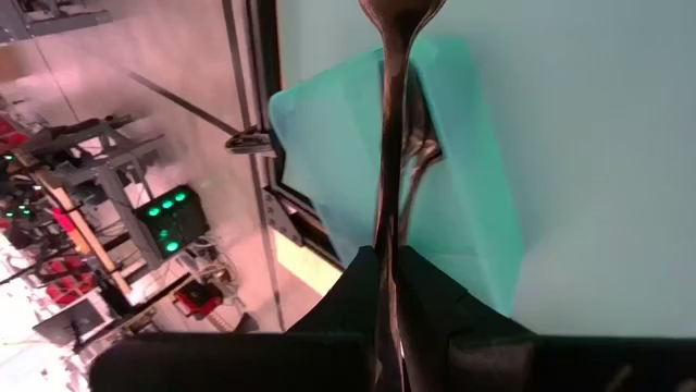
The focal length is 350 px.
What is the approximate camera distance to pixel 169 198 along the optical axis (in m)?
2.925

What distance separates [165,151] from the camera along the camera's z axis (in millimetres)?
2937

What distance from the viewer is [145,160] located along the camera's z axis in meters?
3.204

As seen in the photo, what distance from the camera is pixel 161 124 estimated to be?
2.698m

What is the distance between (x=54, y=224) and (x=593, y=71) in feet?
11.222

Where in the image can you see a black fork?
(388, 130)

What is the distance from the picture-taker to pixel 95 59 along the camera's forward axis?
279.4cm

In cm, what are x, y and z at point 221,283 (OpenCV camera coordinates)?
(-140.1, 90.8, 378.9)

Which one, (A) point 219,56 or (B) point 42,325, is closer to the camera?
(A) point 219,56

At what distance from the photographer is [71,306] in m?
3.126

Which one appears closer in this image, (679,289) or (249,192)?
(679,289)

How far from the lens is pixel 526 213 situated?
0.236m

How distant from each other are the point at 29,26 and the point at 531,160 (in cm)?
341.7

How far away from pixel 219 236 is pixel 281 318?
3.177 feet

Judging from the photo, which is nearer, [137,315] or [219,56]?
[219,56]

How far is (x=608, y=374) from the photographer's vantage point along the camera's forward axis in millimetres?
36

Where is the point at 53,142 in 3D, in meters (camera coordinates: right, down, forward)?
(-2.284, -0.441, 2.675)

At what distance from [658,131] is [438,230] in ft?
0.514
